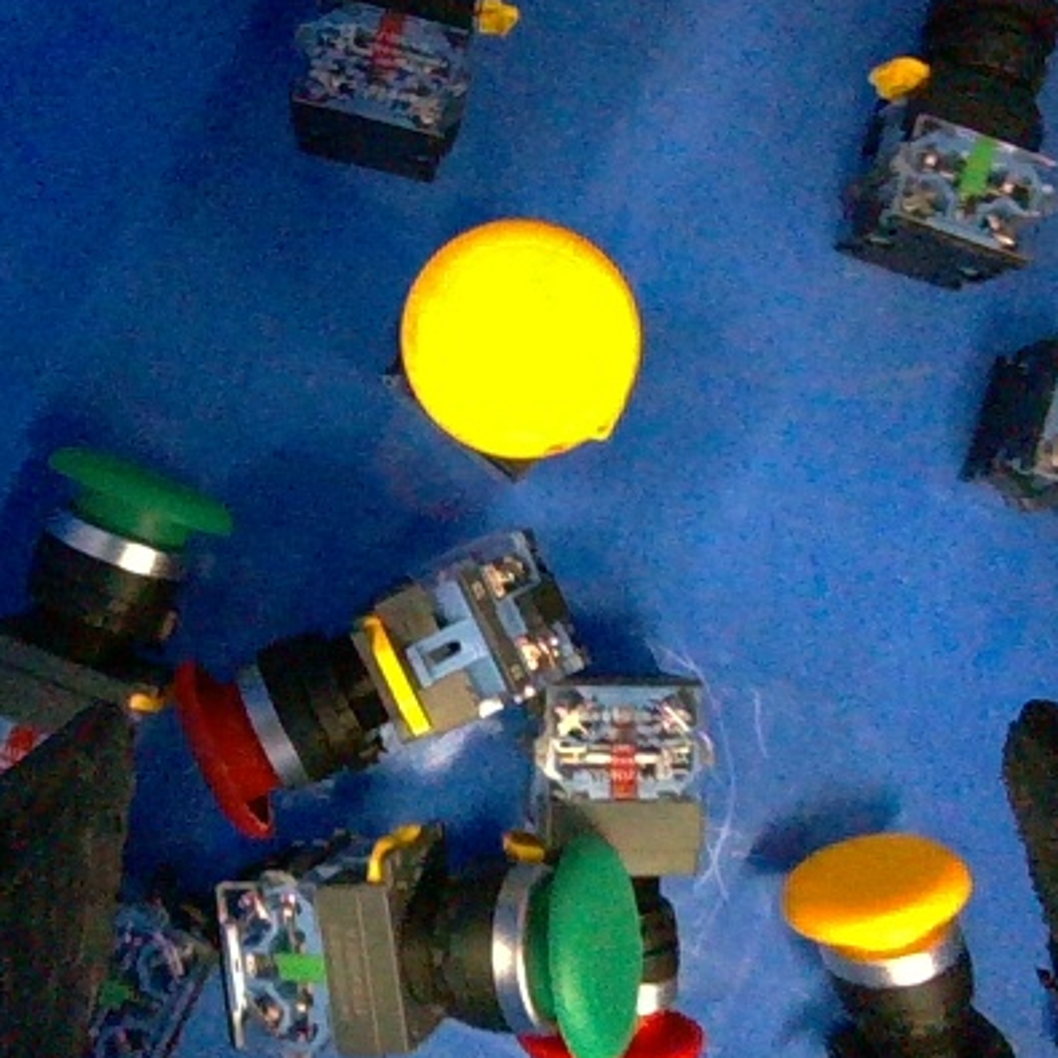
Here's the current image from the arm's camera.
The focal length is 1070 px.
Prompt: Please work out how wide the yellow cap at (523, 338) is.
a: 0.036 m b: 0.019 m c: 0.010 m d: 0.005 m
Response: a: 0.036 m

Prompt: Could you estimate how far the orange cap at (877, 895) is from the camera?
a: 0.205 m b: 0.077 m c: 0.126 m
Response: a: 0.205 m

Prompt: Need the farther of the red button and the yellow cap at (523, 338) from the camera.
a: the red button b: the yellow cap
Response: a: the red button

